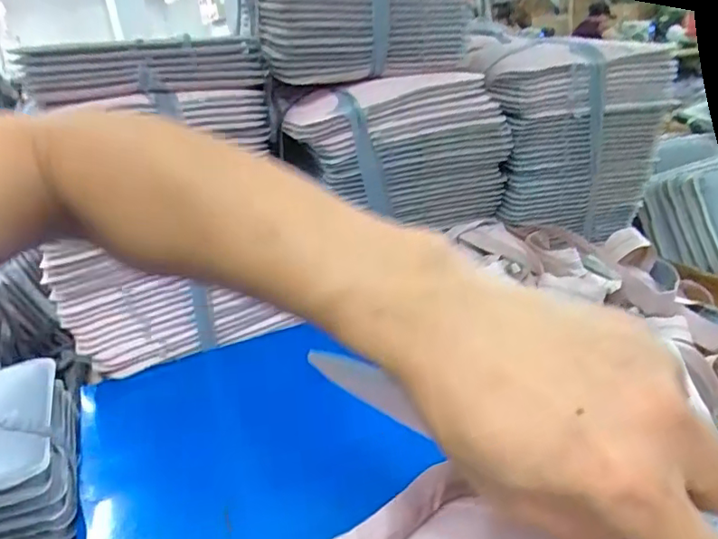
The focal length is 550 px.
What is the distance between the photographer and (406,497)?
41.5cm

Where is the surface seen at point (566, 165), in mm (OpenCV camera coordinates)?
(340, -171, 894)

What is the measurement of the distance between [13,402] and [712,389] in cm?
81.7

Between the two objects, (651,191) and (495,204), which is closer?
(495,204)

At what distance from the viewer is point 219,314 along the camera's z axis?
72.9cm

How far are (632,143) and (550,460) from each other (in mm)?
897

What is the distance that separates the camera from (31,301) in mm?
918

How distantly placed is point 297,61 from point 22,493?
23.31 inches

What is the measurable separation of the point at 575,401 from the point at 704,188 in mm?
1131

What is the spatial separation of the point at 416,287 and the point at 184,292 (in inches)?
21.51

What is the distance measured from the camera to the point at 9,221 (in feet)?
0.921

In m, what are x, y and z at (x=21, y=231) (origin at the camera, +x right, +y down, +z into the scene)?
(-0.175, -0.020, 0.284)

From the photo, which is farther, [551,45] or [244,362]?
[551,45]

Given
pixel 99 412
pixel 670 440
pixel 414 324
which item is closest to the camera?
pixel 670 440

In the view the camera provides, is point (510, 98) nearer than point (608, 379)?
No

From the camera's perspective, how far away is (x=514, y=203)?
0.900m

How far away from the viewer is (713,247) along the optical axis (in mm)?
1101

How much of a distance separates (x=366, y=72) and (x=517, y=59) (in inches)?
13.26

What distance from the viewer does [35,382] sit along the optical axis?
59.1cm

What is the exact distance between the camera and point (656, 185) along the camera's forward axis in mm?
1187

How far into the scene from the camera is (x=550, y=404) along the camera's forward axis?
18.1 centimetres

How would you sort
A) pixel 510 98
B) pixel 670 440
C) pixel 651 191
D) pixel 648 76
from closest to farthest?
pixel 670 440, pixel 510 98, pixel 648 76, pixel 651 191

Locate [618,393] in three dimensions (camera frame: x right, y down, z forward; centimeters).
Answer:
(8.5, 4.1, 17.9)
